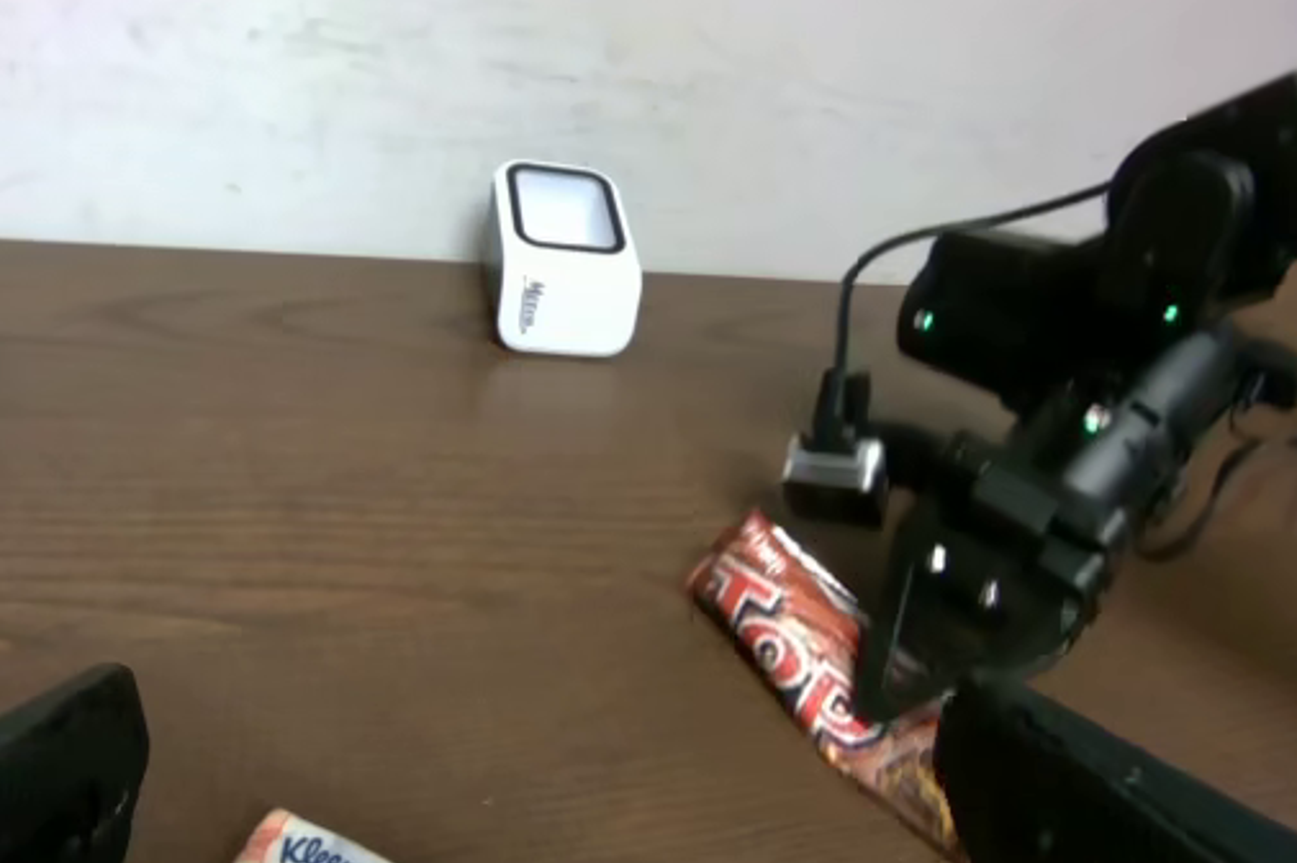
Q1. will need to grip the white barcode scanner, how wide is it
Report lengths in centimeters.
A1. about 9.1 cm

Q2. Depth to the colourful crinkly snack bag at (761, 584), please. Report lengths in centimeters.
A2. about 34.2 cm

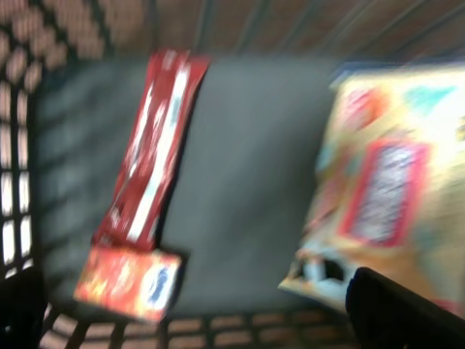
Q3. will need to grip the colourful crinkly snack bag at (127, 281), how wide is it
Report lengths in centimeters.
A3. about 5.1 cm

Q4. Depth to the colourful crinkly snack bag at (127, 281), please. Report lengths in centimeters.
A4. about 25.4 cm

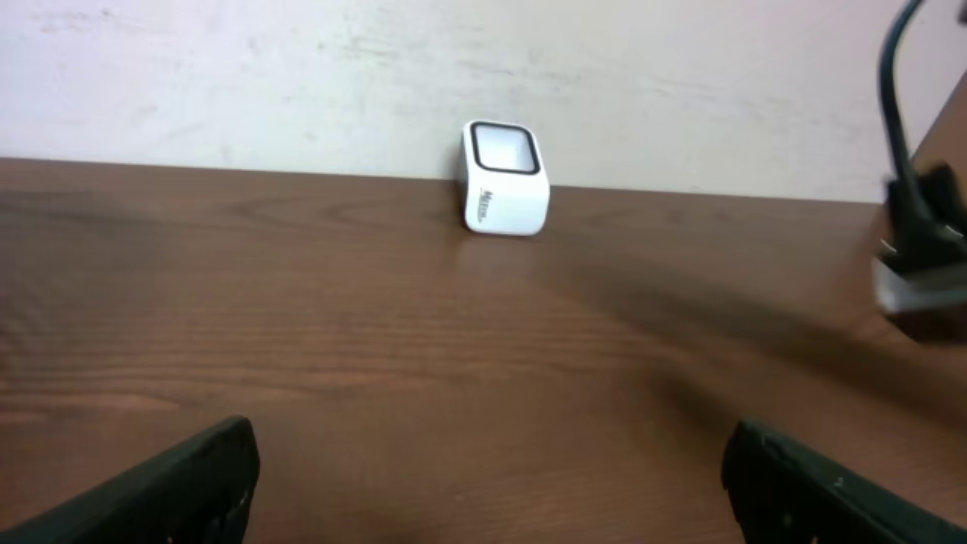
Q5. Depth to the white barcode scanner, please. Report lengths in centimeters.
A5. about 49.7 cm

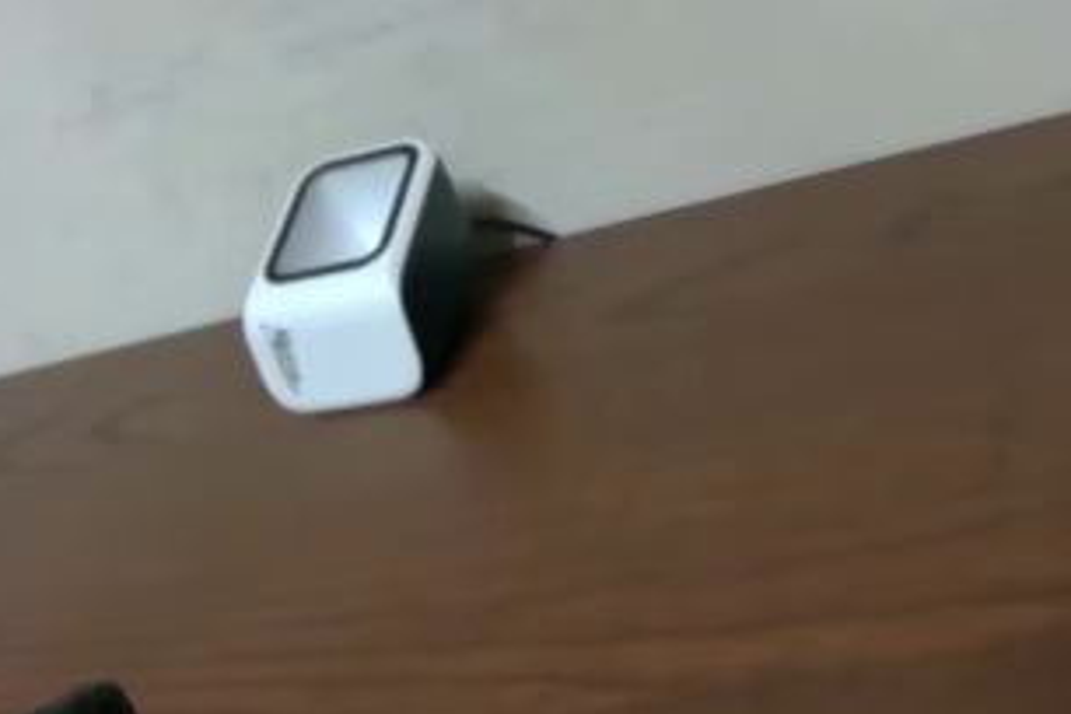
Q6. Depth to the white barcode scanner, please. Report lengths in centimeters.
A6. about 49.9 cm

